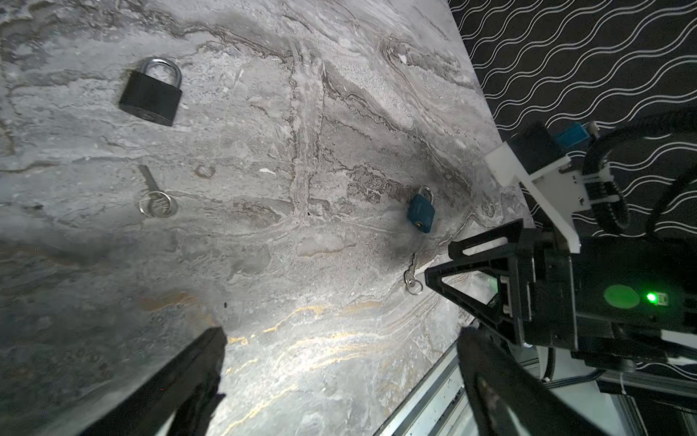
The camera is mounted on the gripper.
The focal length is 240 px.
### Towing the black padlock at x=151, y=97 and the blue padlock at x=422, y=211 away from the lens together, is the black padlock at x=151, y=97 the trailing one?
yes

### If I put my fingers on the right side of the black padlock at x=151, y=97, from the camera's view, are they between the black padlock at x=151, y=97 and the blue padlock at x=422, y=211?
yes

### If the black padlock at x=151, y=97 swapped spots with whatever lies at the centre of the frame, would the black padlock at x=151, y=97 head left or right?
right

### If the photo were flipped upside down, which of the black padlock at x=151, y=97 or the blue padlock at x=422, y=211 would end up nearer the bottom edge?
the black padlock

